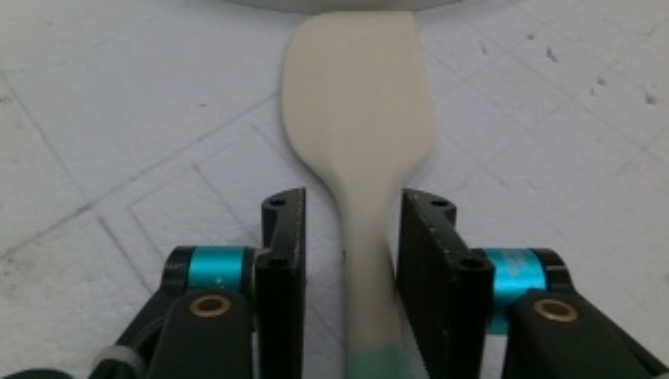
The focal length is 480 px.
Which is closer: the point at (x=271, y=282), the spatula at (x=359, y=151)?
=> point at (x=271, y=282)
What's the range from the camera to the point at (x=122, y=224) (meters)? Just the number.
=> 0.113
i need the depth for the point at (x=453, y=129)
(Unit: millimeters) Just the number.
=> 136
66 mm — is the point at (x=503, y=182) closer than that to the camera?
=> No.
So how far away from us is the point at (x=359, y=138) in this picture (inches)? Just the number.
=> 5.0
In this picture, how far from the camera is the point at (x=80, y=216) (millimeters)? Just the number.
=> 114
